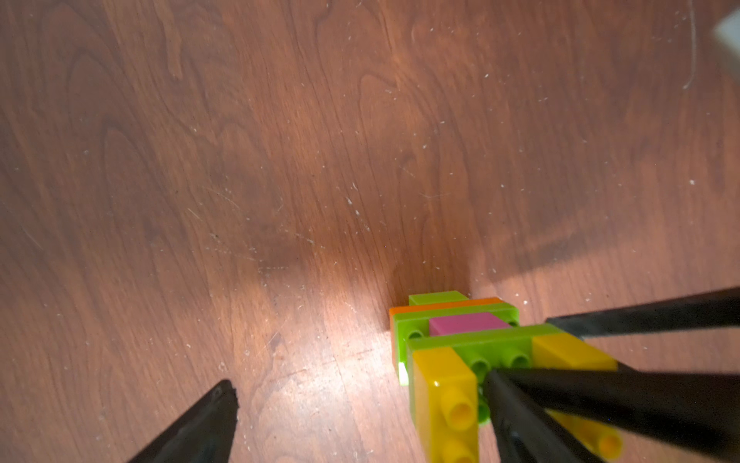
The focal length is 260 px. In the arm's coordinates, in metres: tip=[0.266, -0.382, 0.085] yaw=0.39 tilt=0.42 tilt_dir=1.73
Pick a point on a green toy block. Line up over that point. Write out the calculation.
Green toy block: at (409, 326)
Going straight down, the gripper lands at: (353, 316)
Error right in the picture ~ 0.024 m
Error up in the picture ~ 0.009 m (measured in the arm's xy plane; from this camera angle, the point appears below the landing spot)
Picture right, in the arm's axes = (cos(yaw), sin(yaw)) = (cos(0.39), sin(0.39)) = (0.925, 0.380)
Picture up, in the arm's axes = (-sin(yaw), cos(yaw)) = (-0.380, 0.925)
Move = error right * picture right + error up * picture up = 0.024 * (0.925, 0.380) + 0.009 * (-0.380, 0.925) = (0.019, 0.017) m
Goal = tip + move = (0.266, -0.382) + (0.019, 0.017) = (0.285, -0.365) m
Distance to move = sqrt(0.019**2 + 0.017**2) = 0.025 m
Already lined up (within 0.02 m)? 0.025 >= 0.02, so no
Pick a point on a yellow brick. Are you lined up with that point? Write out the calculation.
Yellow brick: at (445, 383)
Going straight down, the gripper lands at: (353, 316)
Error right in the picture ~ 0.021 m
Error up in the picture ~ 0.013 m (measured in the arm's xy plane; from this camera angle, the point appears below the landing spot)
Picture right, in the arm's axes = (cos(yaw), sin(yaw)) = (cos(0.39), sin(0.39)) = (0.925, 0.380)
Picture up, in the arm's axes = (-sin(yaw), cos(yaw)) = (-0.380, 0.925)
Move = error right * picture right + error up * picture up = 0.021 * (0.925, 0.380) + 0.013 * (-0.380, 0.925) = (0.014, 0.020) m
Goal = tip + move = (0.266, -0.382) + (0.014, 0.020) = (0.280, -0.362) m
Distance to move = sqrt(0.014**2 + 0.020**2) = 0.024 m
Lined up (within 0.02 m)? 0.024 >= 0.02, so no
